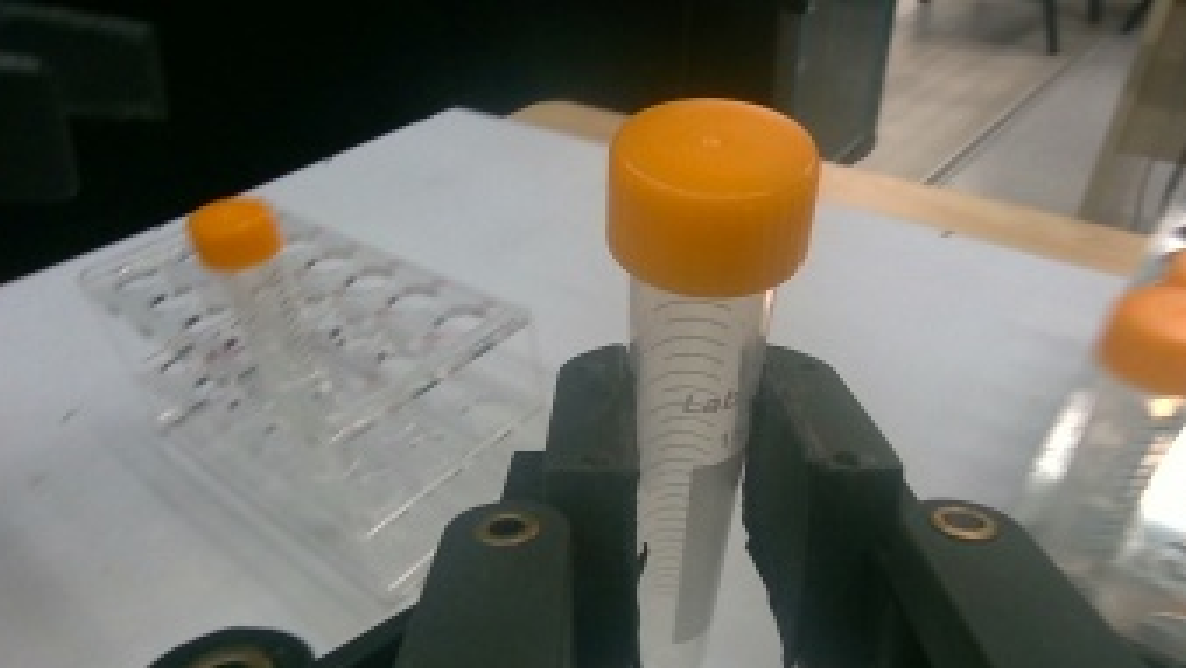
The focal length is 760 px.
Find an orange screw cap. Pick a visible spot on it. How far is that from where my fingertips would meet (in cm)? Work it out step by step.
Where the fingertips would meet: pixel (695, 464), depth ~ 11.2 cm
Orange screw cap: pixel (232, 225), depth ~ 19.1 cm
Ahead = object depth - fingertip depth = 19.1 - 11.2 = 7.9 cm
Right of the fingertips ~ -11.0 cm
Down from the fingertips ~ -5.5 cm
Straight-line distance = sqrt(ahead**2 + right**2 + down**2) = sqrt(7.9**2 + (-11.0)**2 + (-5.5)**2) = 14.6 cm
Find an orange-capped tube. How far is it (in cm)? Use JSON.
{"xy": [711, 201], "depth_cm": 6.4}
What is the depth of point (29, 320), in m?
0.391
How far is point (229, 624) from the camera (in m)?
0.245
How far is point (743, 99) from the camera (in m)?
1.506
